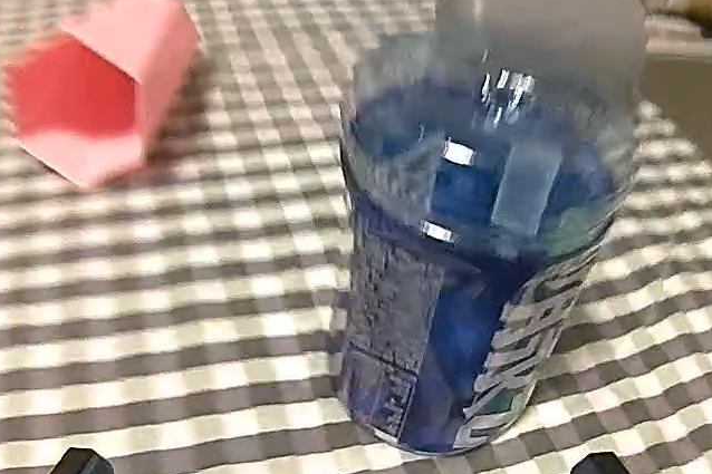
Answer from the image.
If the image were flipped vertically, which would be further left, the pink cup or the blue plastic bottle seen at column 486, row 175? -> the pink cup
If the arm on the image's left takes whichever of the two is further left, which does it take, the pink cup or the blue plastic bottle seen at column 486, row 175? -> the pink cup
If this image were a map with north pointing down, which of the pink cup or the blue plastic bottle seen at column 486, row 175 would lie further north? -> the blue plastic bottle
